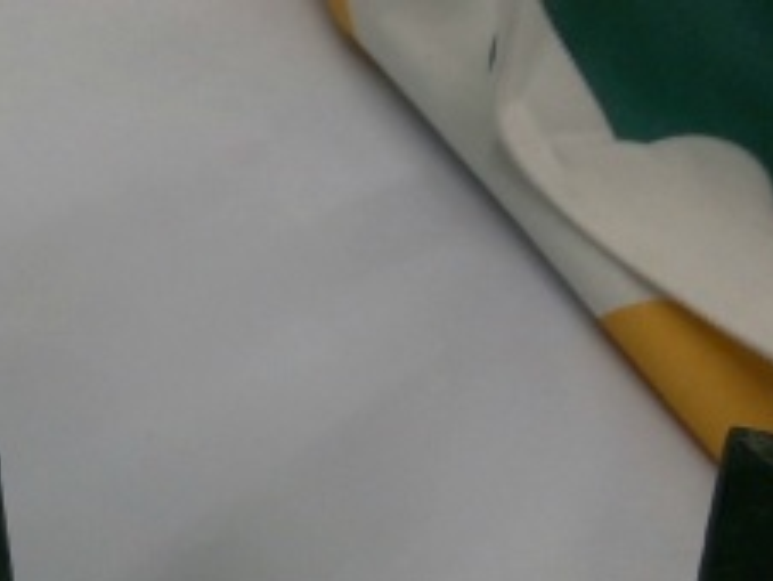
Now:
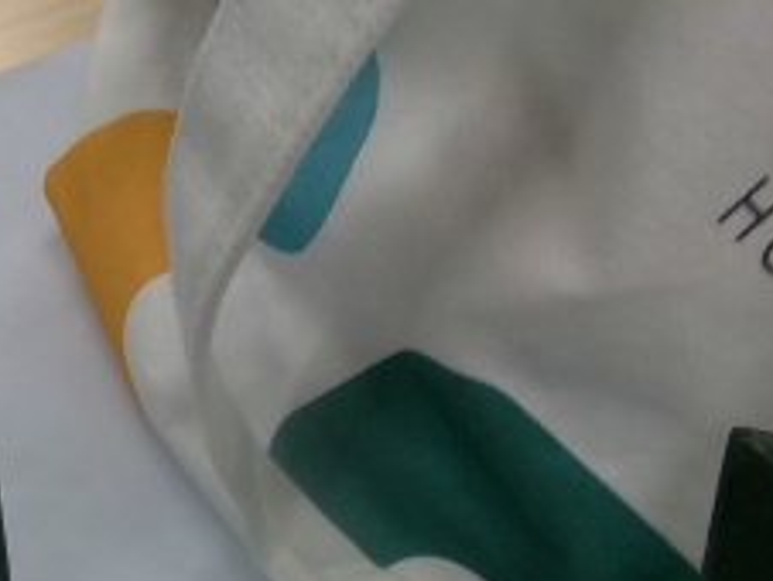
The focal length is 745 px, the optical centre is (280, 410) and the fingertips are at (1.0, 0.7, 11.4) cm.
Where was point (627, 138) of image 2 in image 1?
out of view
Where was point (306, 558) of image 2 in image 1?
[545, 119]
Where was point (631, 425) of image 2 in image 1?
out of view
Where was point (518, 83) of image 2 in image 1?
out of view
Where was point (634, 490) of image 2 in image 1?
out of view
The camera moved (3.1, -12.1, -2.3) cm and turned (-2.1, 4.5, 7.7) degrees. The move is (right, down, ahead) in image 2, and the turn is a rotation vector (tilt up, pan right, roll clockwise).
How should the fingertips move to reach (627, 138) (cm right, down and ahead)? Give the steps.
In image 1: out of view, so can't triangulate
Estimated depth ≈ 12.0 cm
Right of the camera = (x − centre x) × depth ÷ focal length = (627 − 280) × 12.0 ÷ 745 = 5.6 cm
Down from the camera = (y − centre y) × depth ÷ focal length = (138 − 410) × 12.0 ÷ 745 = -4.4 cm
Offset = (right, down, depth) − fingertips = (5.6, -4.4, 12.0) − (1.0, 0.7, 11.4) = (4.6, -5.1, 0.6) cm
Between the fingers? no
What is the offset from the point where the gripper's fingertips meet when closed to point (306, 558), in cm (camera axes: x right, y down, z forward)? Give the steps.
In image 1: (545, 119)
Lens distortion: small
Corrected for the turn = (545, 119) rotated by (2.1, -4.5, -7.7) degrees = (442, 65)
Disparity in y = 65 − 558 = -493 px
Pixels from centre = 65 − 410 = -345 px
Depth = (focal length × move down − pixels from centre × move ahead) ÷ disparity = (745 × (-12.1) − (-345) × (-2.3)) ÷ (-493) = (-9014.5 − 793.5) ÷ (-493) = -9808 ÷ (-493) = 19.9 cm
Right of the camera = (x − centre x) × depth ÷ focal length = (306 − 280) × 19.9 ÷ 745 = 0.7 cm
Down from the camera = (y − centre y) × depth ÷ focal length = (558 − 410) × 19.9 ÷ 745 = 4.0 cm
Offset = (right, down, depth) − fingertips = (0.7, 4.0, 19.9) − (1.0, 0.7, 11.4) = (-0.3, 3.3, 8.5) cm
Between the fingers? no
